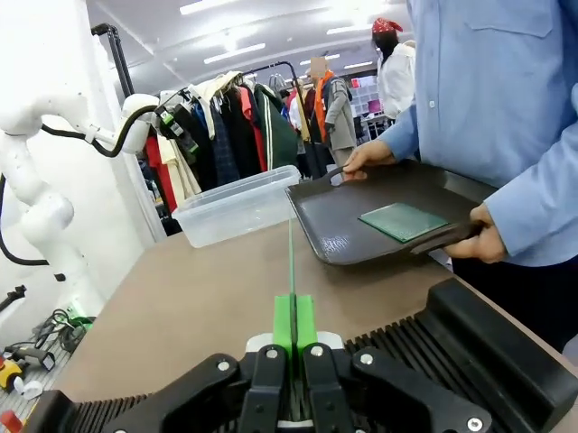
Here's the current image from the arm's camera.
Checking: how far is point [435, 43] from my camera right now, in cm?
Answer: About 40.6 cm
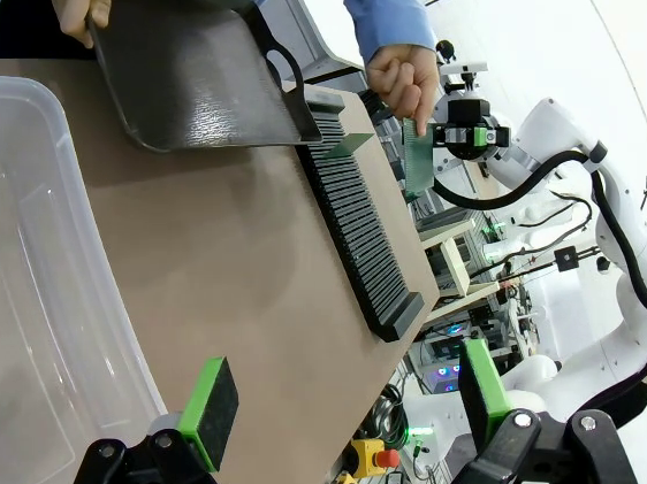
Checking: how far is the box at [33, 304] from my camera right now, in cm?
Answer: About 28.5 cm
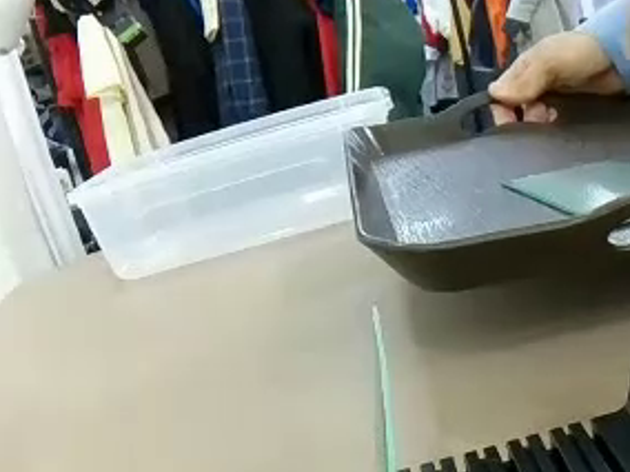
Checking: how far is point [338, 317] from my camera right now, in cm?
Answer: About 51.4 cm
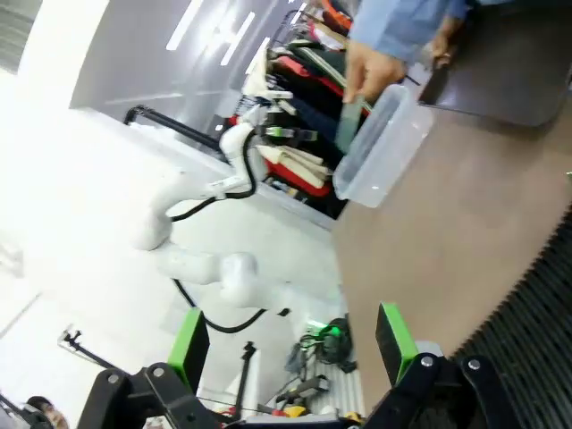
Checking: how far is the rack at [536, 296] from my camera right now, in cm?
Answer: About 26.0 cm
